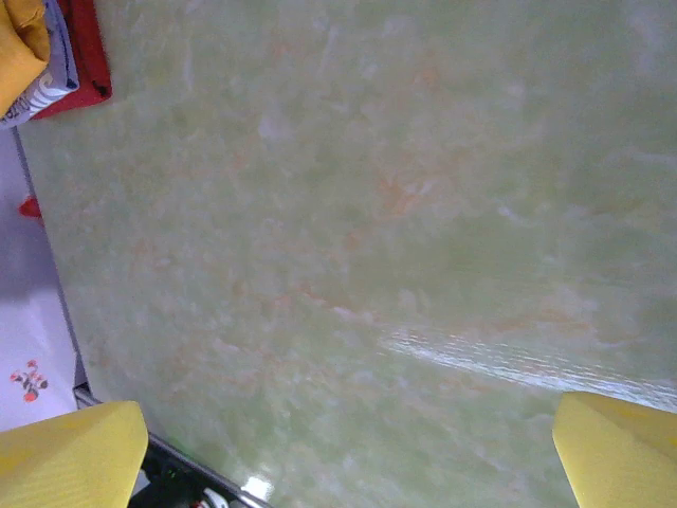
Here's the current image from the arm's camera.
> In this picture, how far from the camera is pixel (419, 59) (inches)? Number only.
9.2
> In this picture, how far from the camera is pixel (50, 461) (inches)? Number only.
2.6
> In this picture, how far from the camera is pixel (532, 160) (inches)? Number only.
8.4
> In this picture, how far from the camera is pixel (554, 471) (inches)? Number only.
9.9
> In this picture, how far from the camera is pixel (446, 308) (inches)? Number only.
10.4
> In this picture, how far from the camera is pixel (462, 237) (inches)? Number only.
9.7
